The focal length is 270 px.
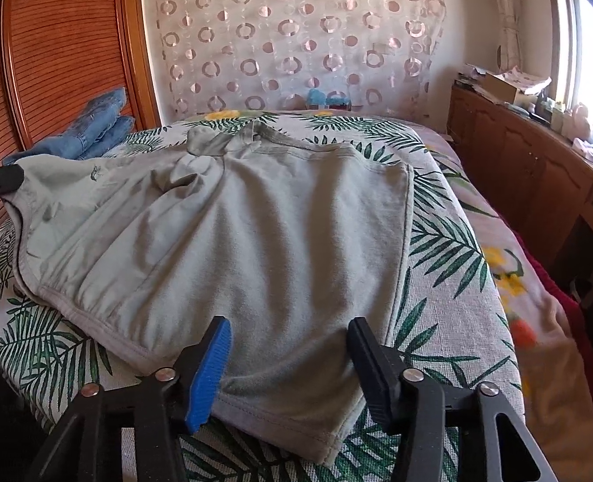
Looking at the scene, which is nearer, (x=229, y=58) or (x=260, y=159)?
(x=260, y=159)

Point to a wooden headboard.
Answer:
(50, 52)

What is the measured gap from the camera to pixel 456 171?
87.2cm

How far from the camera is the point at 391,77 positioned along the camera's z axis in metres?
1.901

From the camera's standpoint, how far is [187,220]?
0.182 m

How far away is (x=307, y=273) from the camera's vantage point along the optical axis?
0.140 m

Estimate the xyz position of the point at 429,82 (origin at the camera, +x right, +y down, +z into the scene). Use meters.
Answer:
(1.040, -1.249, 1.860)

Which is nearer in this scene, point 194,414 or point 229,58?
point 194,414

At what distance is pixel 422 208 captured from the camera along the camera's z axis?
0.188m

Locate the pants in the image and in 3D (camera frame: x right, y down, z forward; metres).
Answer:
[247, 241], at (-0.027, 0.000, 0.161)

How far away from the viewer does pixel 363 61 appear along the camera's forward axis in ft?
6.157

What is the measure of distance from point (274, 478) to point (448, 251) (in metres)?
0.144

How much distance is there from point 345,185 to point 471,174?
1.875 meters

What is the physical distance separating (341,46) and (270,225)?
7.367 ft

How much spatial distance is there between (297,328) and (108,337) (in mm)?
95

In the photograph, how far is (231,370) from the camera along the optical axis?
10.6 cm

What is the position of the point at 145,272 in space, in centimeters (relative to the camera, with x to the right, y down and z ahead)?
(-8.5, 1.7, 15.0)

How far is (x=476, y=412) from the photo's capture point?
0.195ft

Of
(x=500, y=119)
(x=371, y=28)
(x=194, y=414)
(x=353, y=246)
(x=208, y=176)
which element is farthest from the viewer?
(x=371, y=28)
